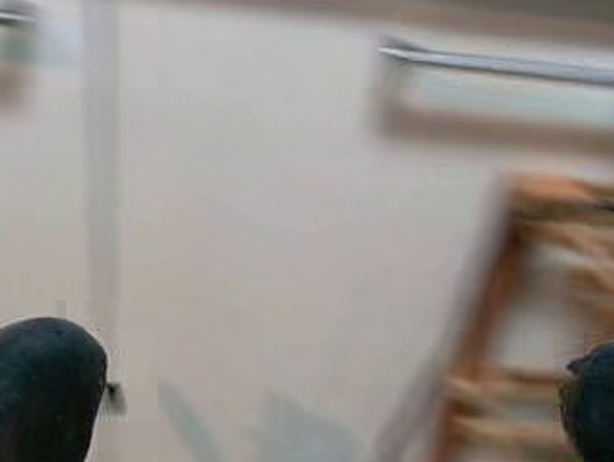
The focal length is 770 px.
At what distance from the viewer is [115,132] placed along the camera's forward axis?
20.94 inches

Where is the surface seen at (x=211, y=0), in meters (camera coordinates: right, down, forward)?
(-0.061, -0.145, 0.495)

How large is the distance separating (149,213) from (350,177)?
0.149 m

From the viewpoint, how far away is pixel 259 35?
50.6 cm

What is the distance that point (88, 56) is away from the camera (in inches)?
19.93

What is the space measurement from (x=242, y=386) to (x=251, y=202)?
0.178 meters

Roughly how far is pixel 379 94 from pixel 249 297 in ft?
0.615

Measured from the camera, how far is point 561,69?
524mm

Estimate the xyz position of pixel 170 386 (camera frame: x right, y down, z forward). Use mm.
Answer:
(-118, 134, 643)

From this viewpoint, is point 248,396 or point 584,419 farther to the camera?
point 248,396

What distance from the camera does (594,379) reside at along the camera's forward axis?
99 millimetres

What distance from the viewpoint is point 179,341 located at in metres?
0.618

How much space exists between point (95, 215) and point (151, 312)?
93 millimetres

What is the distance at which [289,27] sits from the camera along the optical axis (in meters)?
0.504

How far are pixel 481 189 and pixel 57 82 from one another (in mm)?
305

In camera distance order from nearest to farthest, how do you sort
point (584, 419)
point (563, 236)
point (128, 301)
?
point (584, 419)
point (563, 236)
point (128, 301)

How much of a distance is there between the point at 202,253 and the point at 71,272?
10.3cm

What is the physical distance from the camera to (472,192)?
56.7 cm

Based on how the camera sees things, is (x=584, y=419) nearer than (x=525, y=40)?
Yes

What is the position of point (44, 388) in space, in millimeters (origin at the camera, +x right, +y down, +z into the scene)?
(-29, 17, 81)

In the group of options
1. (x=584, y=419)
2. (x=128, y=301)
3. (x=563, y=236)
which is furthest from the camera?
(x=128, y=301)

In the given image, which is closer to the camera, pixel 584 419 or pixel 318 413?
pixel 584 419

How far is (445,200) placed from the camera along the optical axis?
1.864ft
